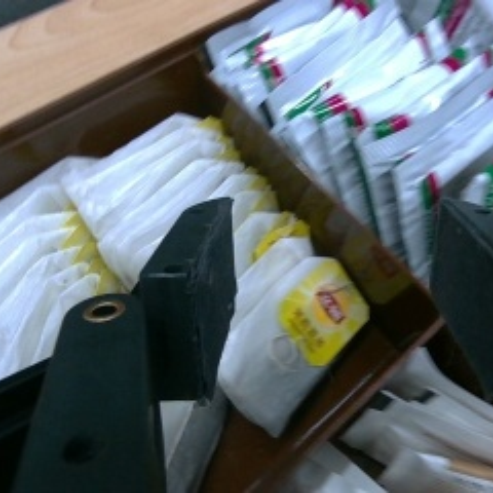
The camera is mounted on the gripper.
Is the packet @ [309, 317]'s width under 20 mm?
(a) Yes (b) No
b
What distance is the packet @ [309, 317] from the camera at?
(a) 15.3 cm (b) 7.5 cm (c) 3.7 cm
a
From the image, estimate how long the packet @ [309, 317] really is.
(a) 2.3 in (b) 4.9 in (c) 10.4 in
a
